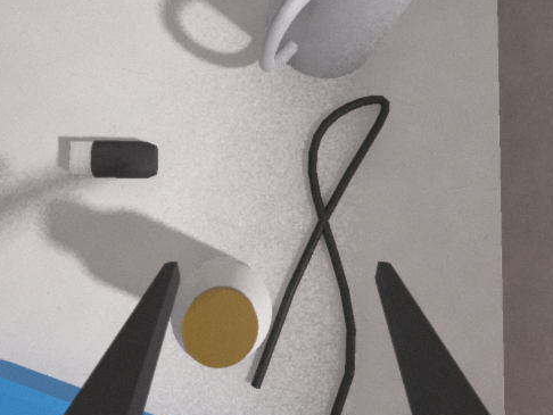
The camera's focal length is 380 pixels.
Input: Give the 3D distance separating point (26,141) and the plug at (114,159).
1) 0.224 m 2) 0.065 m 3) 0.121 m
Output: 2)
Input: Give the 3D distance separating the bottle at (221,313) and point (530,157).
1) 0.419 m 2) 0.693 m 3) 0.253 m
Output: 2)
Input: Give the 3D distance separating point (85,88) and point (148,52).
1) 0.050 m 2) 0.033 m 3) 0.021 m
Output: 1)
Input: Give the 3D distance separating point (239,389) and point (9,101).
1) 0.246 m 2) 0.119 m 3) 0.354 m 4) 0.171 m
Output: 1)
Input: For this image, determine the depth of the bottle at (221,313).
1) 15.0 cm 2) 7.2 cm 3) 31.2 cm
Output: 1)
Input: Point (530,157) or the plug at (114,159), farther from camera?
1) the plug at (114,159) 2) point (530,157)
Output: 2)
